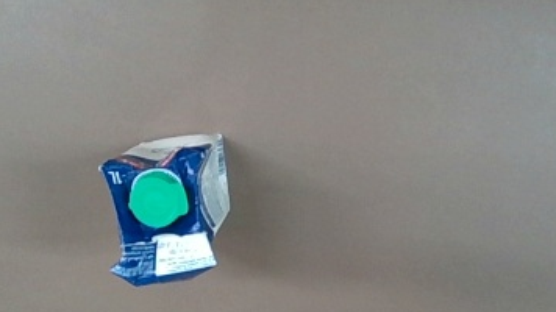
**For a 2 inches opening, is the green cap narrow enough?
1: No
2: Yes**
2

